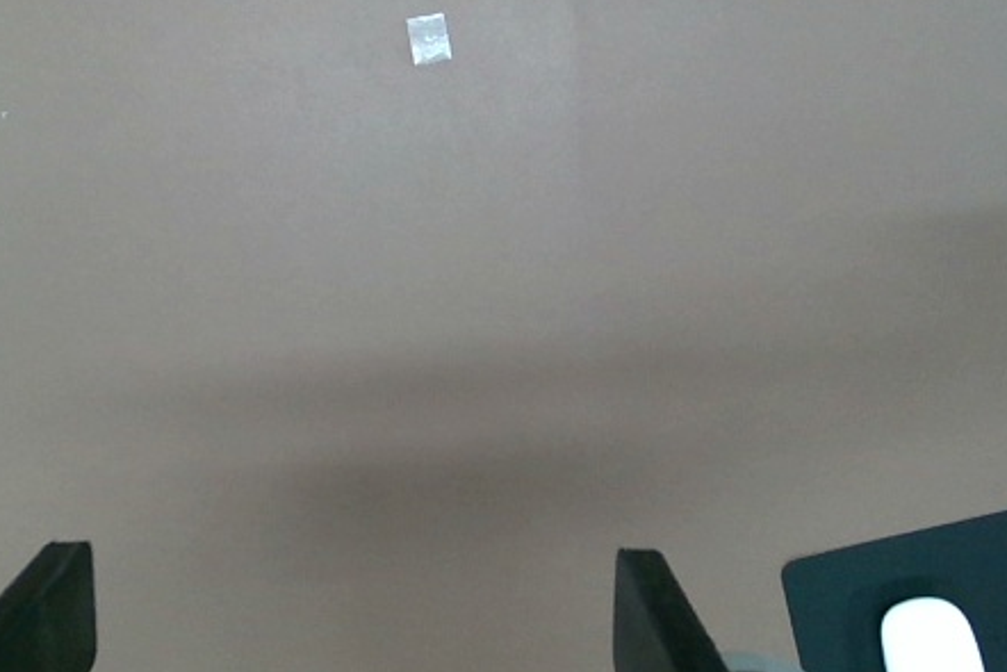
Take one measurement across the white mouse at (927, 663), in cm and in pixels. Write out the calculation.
True size ≈ 5.6 cm
Opposite edges: (888, 671), (977, 653)
Apparent size = √((977 − 888)² + (671 − 653)²) = 91 px
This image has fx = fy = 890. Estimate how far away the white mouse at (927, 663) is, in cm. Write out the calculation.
Distance = focal length × true size ÷ apparent size = 890 × 5.6 ÷ 91 = 54.8 cm
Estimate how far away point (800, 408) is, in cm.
56.5
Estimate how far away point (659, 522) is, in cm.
57.2
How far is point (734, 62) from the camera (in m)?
0.553
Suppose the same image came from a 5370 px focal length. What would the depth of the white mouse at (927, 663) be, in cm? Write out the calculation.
Distance = focal length × true size ÷ apparent size = 5370 × 5.6 ÷ 91 = 330.5 cm
